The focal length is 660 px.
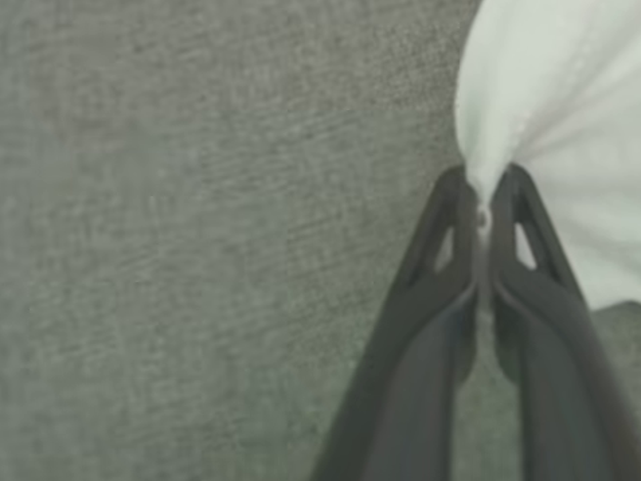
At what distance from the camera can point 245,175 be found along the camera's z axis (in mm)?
130

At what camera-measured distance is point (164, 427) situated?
0.444 ft

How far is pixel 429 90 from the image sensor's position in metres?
0.12

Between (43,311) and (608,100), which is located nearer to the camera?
(608,100)

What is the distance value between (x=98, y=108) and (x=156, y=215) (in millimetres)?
25

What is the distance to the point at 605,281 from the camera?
0.11 m

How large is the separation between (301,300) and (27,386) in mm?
56

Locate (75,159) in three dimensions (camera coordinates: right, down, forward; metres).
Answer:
(-0.047, -0.017, 0.140)

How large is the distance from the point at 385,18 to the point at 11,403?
0.10m

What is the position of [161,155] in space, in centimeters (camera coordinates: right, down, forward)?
(-3.0, -1.7, 13.5)

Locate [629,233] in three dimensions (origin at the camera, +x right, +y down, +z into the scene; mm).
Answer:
(54, -1, 109)

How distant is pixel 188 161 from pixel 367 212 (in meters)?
0.04

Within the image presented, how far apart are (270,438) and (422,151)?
0.06 meters

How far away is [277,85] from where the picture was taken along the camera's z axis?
0.13 meters

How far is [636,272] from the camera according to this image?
11.1cm

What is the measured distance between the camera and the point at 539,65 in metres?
0.11

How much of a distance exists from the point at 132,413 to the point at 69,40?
75 millimetres

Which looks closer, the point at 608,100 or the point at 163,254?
the point at 608,100

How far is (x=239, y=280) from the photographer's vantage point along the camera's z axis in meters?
0.13

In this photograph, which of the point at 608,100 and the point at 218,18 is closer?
the point at 608,100

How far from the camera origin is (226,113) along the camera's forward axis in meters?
0.13
